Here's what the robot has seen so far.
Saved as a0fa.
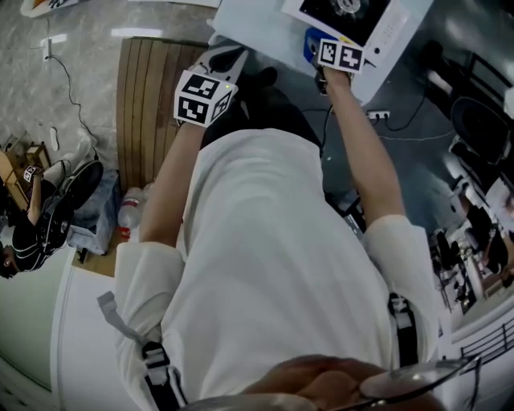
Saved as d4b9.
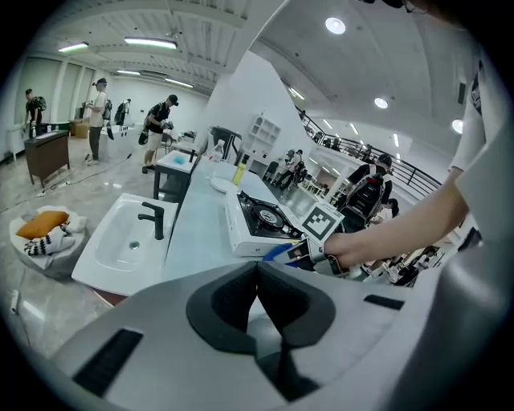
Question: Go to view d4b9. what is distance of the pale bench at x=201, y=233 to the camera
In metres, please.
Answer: about 0.33 metres

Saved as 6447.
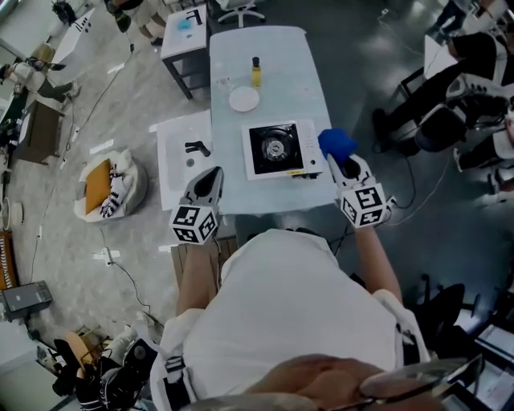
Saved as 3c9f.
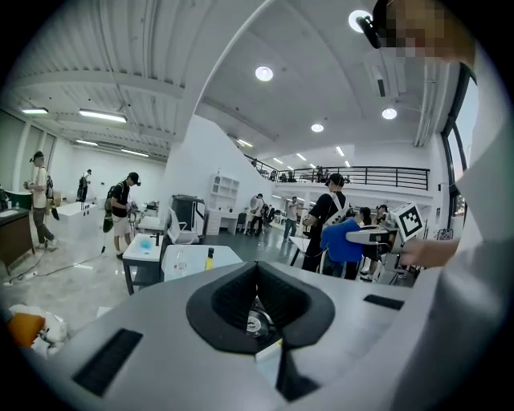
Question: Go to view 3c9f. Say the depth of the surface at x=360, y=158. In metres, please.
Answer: about 4.34 metres

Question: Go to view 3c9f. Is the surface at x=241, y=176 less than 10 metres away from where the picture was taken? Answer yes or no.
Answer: yes

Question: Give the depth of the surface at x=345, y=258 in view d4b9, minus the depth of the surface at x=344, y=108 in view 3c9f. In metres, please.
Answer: -3.33 metres

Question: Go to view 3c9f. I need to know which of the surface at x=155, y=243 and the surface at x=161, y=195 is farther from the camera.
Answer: the surface at x=161, y=195

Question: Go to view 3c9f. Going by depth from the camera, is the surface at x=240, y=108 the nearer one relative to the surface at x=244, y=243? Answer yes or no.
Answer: no

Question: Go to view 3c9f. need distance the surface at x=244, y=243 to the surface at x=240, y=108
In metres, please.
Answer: about 6.28 metres

